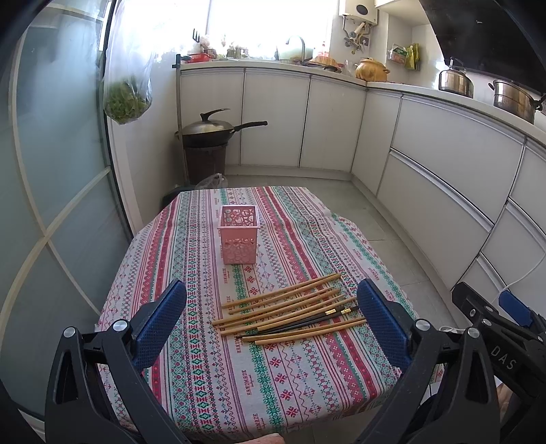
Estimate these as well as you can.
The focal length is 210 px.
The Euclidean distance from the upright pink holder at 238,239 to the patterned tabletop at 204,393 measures 28 cm.
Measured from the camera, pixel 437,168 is 66 cm away.
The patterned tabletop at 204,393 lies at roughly 21 cm from the camera.
